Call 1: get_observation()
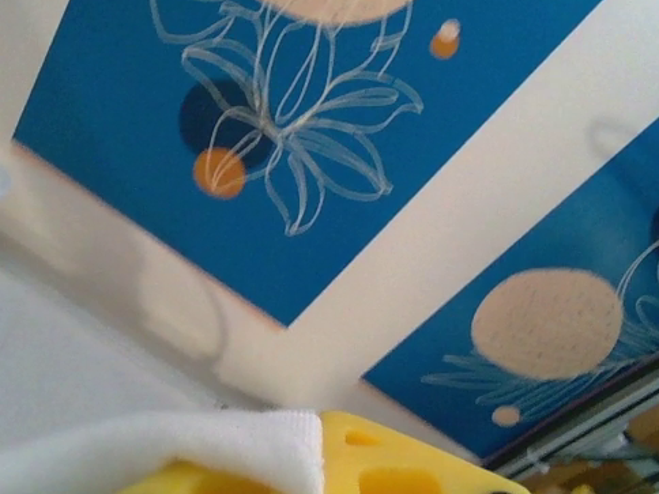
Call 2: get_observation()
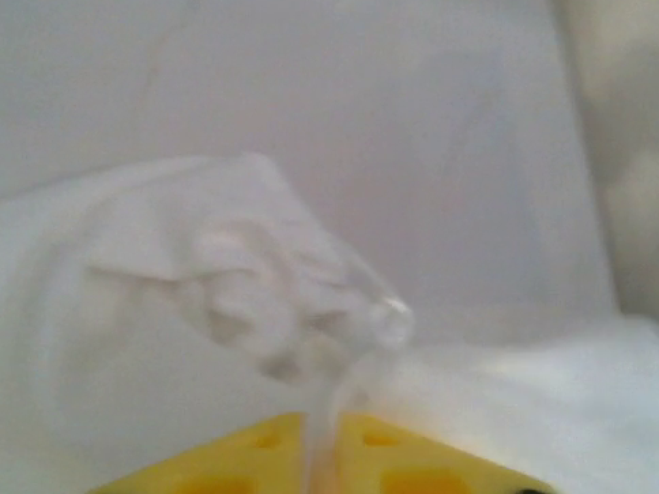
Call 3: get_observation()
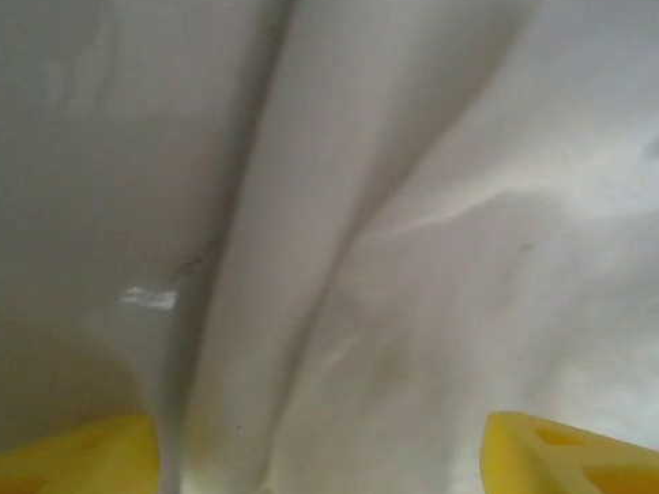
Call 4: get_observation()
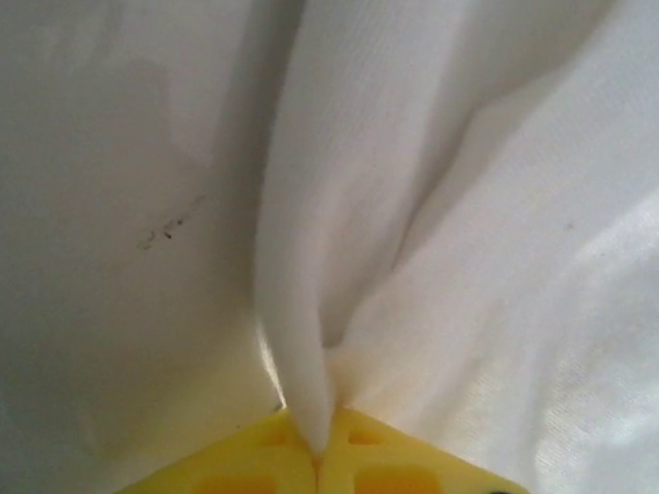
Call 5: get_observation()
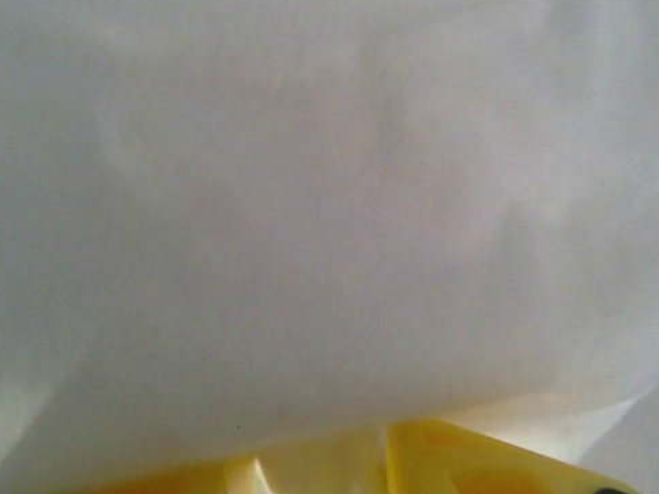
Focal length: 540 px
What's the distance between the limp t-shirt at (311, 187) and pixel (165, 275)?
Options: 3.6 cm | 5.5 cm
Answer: 3.6 cm
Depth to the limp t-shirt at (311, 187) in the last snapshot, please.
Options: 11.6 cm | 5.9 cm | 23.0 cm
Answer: 11.6 cm
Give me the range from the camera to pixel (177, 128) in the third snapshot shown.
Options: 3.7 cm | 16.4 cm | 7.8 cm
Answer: 7.8 cm
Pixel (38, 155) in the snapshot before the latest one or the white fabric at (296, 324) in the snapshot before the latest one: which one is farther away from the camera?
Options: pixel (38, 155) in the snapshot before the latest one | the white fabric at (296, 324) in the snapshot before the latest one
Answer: the white fabric at (296, 324) in the snapshot before the latest one
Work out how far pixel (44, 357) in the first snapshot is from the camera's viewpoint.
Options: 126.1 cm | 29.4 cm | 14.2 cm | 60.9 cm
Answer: 60.9 cm
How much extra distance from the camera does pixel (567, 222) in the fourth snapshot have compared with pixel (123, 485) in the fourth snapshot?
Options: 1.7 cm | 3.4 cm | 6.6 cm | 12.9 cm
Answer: 3.4 cm
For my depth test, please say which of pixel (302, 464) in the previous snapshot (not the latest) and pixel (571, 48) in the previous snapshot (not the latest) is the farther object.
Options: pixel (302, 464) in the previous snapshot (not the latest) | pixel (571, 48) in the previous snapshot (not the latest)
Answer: pixel (571, 48) in the previous snapshot (not the latest)
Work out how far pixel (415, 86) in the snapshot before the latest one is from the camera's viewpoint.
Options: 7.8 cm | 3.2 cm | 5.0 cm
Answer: 7.8 cm
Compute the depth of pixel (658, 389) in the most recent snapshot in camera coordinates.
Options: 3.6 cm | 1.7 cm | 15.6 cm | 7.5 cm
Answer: 15.6 cm
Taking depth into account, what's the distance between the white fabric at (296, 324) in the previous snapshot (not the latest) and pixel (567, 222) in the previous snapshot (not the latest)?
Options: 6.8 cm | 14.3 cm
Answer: 6.8 cm
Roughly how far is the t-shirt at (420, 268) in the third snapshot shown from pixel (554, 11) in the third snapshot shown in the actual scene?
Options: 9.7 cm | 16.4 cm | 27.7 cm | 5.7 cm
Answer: 5.7 cm
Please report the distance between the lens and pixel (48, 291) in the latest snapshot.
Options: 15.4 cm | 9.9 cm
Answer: 9.9 cm
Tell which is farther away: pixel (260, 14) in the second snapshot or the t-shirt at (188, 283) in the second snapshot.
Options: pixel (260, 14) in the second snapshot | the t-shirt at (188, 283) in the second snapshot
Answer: pixel (260, 14) in the second snapshot
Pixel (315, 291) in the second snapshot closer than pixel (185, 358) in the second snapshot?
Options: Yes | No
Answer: No
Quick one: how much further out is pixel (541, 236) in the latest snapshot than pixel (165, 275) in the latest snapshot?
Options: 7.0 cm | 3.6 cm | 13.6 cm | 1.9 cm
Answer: 3.6 cm
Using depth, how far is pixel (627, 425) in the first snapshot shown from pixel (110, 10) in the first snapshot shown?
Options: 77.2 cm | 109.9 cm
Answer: 77.2 cm
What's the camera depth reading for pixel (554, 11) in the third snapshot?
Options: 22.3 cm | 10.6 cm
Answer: 10.6 cm
